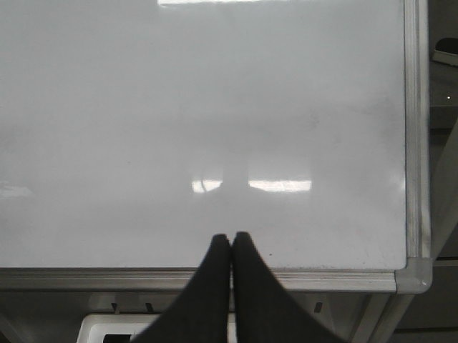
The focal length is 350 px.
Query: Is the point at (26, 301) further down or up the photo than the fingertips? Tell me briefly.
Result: In the photo, the point at (26, 301) appears further down.
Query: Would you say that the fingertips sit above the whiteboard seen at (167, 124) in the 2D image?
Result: No.
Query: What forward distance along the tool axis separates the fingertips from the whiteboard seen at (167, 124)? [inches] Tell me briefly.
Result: Roughly 7.8 in.
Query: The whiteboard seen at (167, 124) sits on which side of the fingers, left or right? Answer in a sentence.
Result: Pretty sure it's left.
